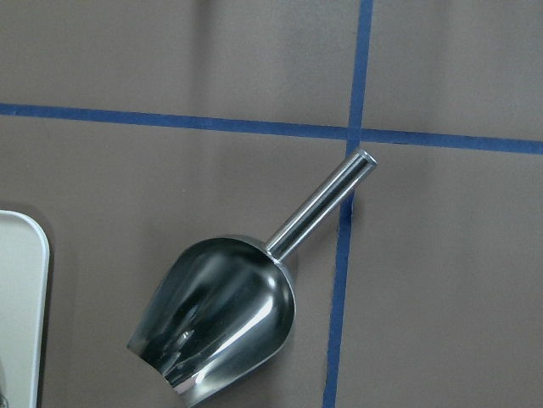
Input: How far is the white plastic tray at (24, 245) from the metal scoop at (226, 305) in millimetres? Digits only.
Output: 186
